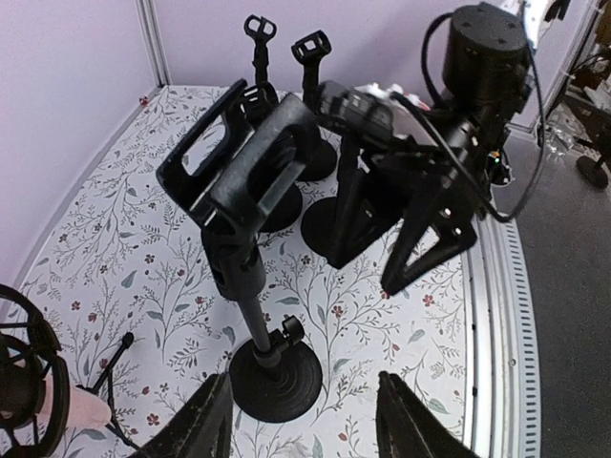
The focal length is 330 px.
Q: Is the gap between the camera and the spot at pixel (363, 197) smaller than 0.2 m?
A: No.
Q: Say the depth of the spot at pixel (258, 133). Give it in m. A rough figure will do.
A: Approximately 0.10 m.
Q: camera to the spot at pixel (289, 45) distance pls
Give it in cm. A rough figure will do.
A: Approximately 69 cm.
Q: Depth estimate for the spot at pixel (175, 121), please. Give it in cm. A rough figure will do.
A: Approximately 66 cm.
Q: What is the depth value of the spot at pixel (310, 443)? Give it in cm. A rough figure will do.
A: Approximately 32 cm.
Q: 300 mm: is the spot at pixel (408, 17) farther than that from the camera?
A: Yes.
